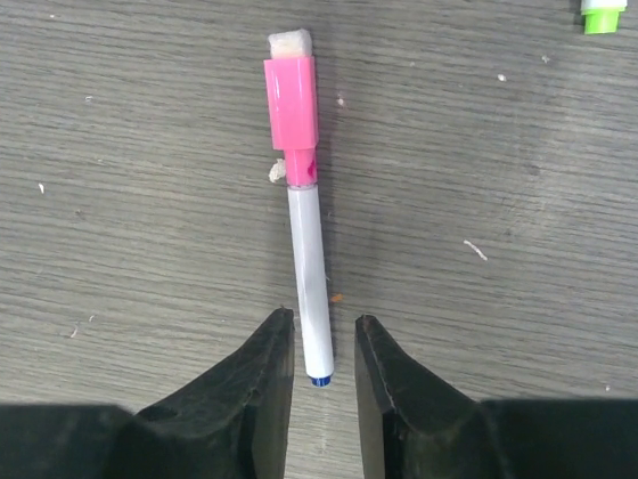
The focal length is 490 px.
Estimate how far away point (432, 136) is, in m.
0.143
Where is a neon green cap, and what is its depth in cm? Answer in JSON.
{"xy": [602, 21], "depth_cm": 12.1}
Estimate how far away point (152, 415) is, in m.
0.075
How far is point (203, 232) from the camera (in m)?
0.163
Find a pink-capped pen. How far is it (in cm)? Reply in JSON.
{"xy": [289, 66], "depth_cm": 12.7}
